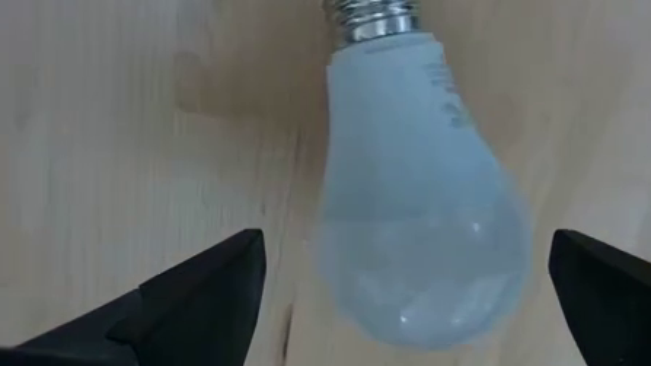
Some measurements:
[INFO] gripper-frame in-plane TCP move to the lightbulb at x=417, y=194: Right 0.2 cm, then up 1.2 cm
